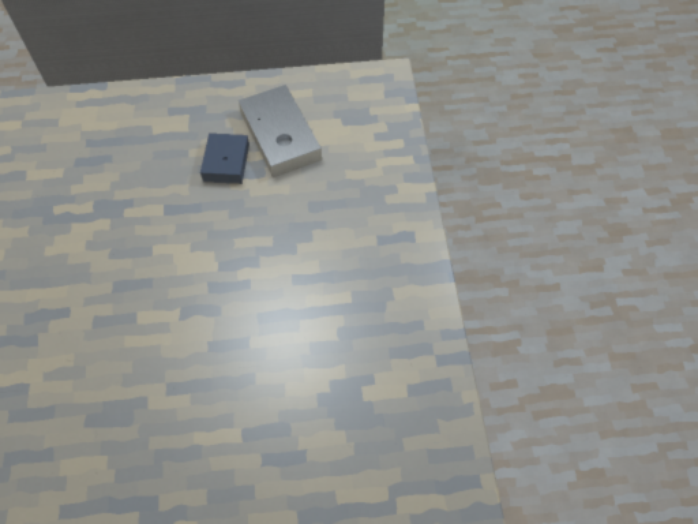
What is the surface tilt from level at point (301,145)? ~0 deg
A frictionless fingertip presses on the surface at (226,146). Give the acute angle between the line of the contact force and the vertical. ~0 deg
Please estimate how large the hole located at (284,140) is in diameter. ~2.3 centimeters
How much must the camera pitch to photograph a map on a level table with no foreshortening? ~30 deg
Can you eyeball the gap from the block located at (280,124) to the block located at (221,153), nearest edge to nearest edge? ~0.9 centimeters
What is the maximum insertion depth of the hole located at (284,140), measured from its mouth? ~1.2 centimeters
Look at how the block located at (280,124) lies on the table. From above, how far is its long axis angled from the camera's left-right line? ~66 deg
